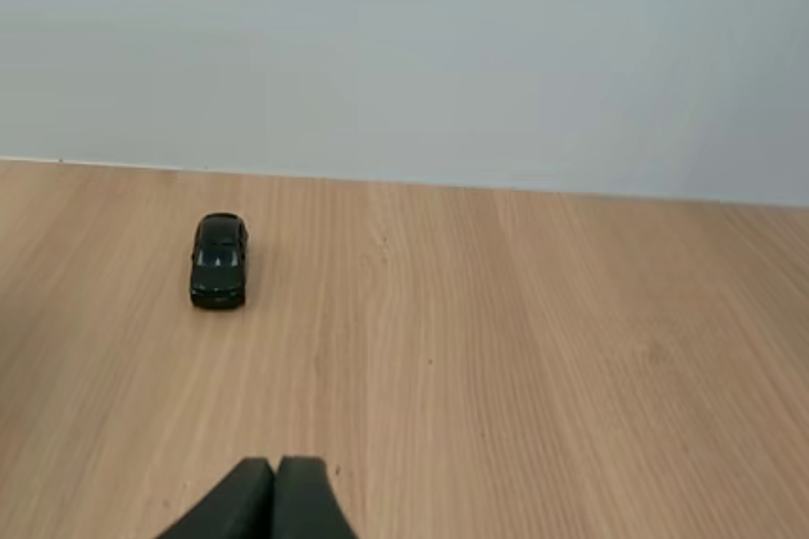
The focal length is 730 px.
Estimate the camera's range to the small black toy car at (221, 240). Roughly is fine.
38 centimetres.

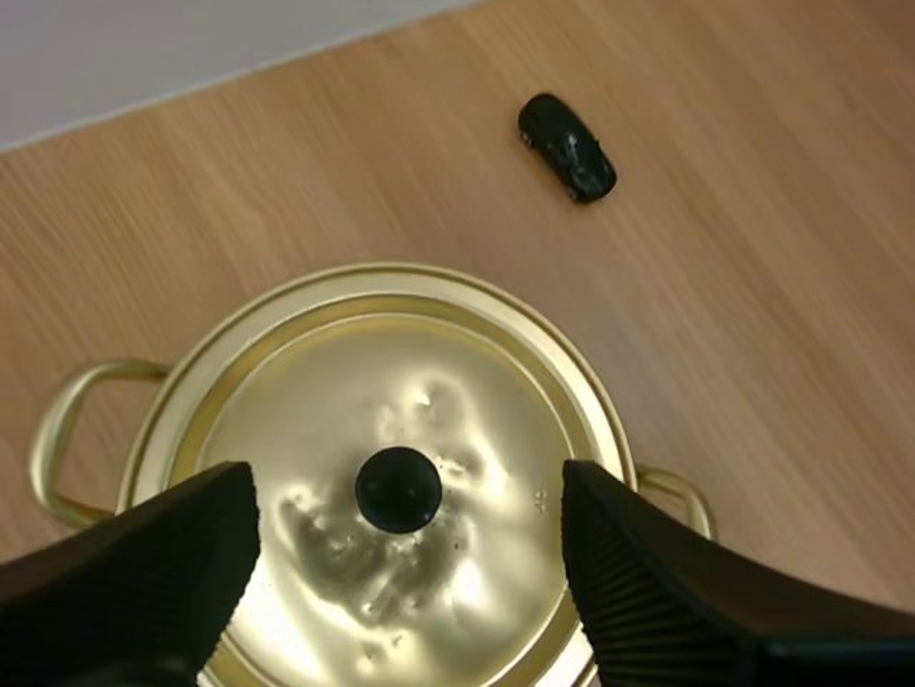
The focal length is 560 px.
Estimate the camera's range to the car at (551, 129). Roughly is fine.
31 centimetres.

